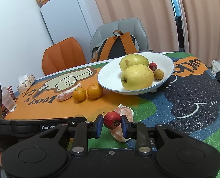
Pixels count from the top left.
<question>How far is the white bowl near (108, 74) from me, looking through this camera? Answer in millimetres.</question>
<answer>It's 327 mm away.</answer>
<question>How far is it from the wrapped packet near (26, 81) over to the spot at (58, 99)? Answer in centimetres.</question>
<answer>Looks like 46.0 cm.</answer>
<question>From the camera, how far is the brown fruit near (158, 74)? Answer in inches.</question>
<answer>Estimated at 9.8 in.</answer>
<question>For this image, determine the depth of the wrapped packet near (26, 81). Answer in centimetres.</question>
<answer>Around 58.4 cm.</answer>
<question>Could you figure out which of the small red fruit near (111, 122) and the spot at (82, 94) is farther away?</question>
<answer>The farther one is the spot at (82, 94).</answer>
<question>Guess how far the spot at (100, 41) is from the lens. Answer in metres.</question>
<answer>0.840 m, roughly.</answer>
